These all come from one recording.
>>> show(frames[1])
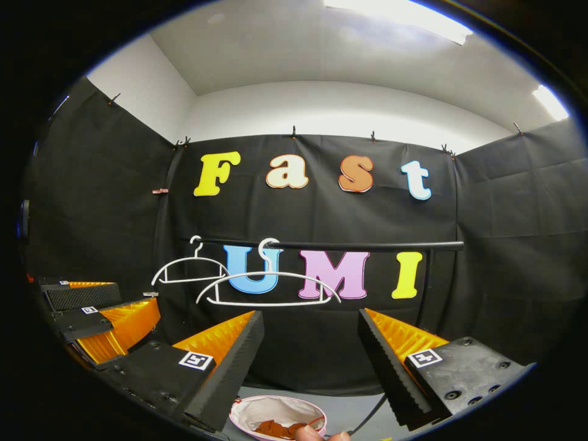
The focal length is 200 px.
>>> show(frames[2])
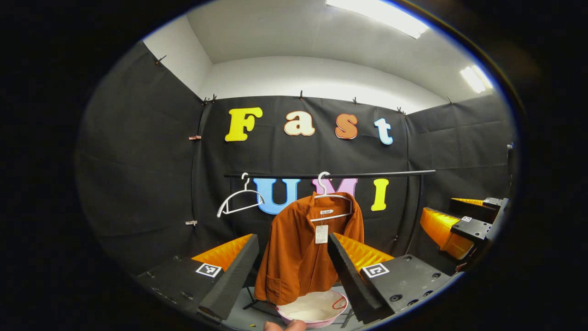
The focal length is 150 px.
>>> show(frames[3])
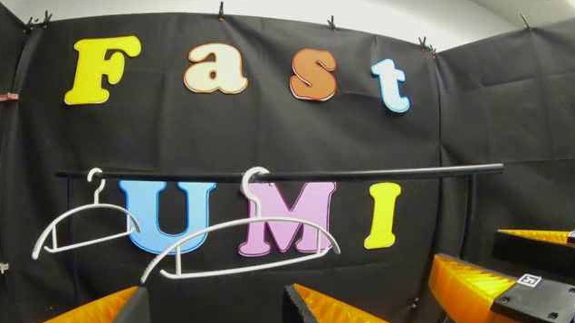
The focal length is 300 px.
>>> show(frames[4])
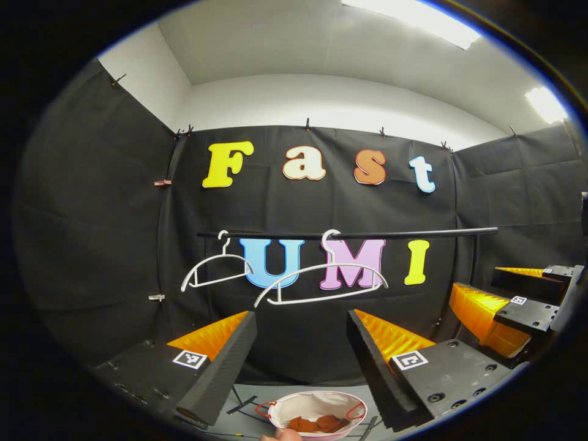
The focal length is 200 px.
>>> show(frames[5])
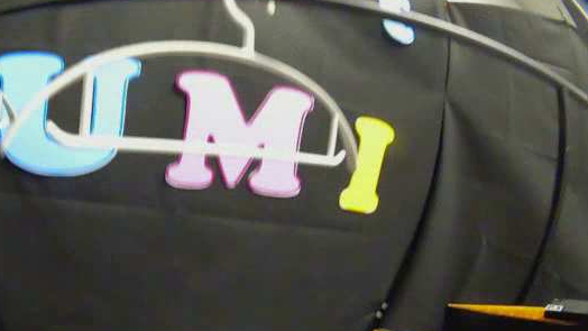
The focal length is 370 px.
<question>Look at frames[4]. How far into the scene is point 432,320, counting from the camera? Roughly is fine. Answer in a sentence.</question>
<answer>Along the camera's viewing axis, point 432,320 is 91 centimetres out.</answer>
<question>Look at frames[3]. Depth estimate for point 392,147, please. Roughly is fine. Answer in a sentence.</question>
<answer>The distance from the camera to point 392,147 is 119 centimetres.</answer>
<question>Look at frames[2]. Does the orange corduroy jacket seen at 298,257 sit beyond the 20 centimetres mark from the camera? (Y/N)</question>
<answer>Y</answer>
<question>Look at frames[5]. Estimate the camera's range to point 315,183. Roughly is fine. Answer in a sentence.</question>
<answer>Looking through the camera, point 315,183 is about 97 centimetres away.</answer>
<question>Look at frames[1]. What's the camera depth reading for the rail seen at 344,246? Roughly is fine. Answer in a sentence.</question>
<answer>The distance between the camera and the rail seen at 344,246 comes out to 36 centimetres.</answer>
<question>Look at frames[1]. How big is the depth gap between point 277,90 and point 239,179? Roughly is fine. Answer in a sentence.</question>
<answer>The range offset of point 277,90 beyond point 239,179 is 52 centimetres.</answer>
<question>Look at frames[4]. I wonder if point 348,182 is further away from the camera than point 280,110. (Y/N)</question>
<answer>N</answer>
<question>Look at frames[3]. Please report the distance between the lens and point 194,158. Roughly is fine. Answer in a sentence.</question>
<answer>The distance between the lens and point 194,158 is 97 centimetres.</answer>
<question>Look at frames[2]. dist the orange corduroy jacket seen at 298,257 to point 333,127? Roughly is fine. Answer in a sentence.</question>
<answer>The direct distance between the orange corduroy jacket seen at 298,257 and point 333,127 works out to 106 centimetres.</answer>
